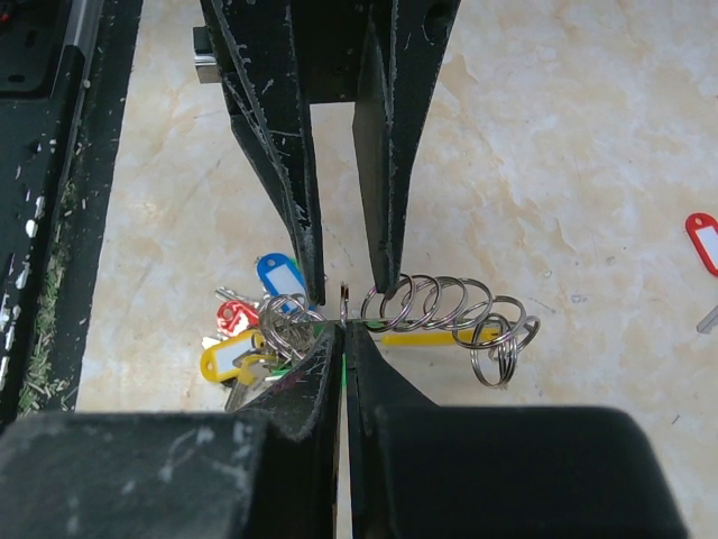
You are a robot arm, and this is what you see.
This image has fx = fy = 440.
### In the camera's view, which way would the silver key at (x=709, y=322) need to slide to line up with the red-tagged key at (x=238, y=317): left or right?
left

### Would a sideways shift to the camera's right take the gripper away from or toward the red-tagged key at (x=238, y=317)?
away from

